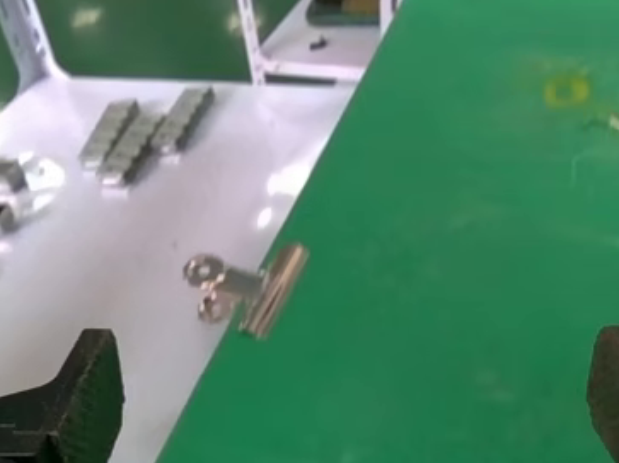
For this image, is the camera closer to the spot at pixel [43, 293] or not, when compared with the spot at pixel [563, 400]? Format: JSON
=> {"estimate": false}
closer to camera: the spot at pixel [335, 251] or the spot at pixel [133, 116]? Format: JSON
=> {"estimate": "spot at pixel [335, 251]"}
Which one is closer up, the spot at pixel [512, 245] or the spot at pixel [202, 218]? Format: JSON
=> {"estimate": "spot at pixel [512, 245]"}
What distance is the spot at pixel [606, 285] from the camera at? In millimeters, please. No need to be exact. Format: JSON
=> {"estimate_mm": 405}
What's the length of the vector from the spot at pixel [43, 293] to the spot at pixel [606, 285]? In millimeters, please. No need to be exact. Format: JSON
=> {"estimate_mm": 424}
